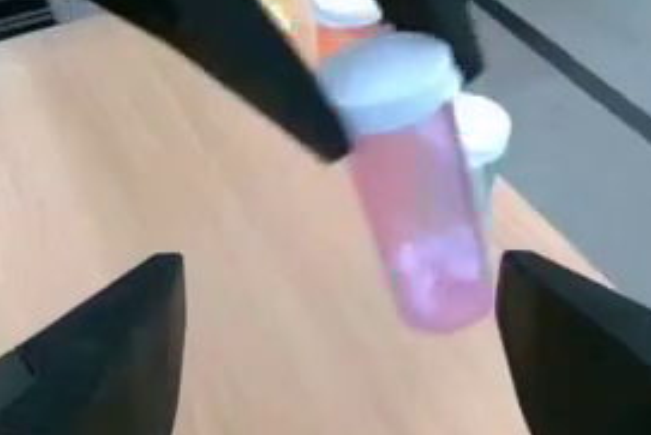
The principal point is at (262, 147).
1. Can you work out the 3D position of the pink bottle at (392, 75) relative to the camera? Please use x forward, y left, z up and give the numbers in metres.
(0.145, -0.024, 0.014)
